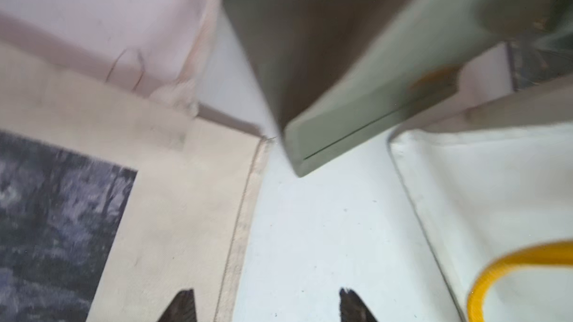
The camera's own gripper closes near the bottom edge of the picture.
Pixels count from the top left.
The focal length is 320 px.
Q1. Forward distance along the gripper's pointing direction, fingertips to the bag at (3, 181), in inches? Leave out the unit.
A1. 4

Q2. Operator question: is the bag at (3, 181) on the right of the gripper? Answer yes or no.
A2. no

